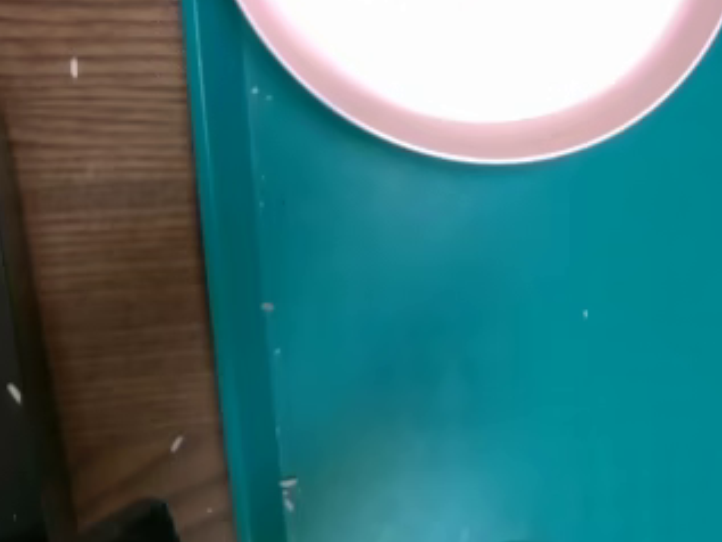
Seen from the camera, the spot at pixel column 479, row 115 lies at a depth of 26.0 cm.
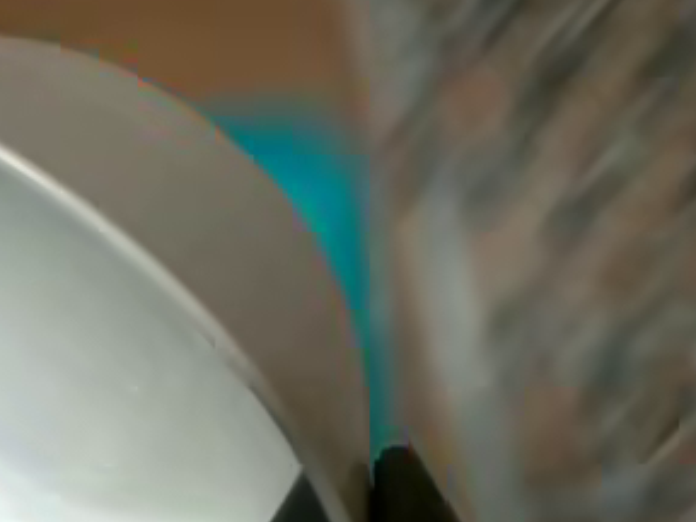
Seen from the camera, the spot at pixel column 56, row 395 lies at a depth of 13.4 cm.
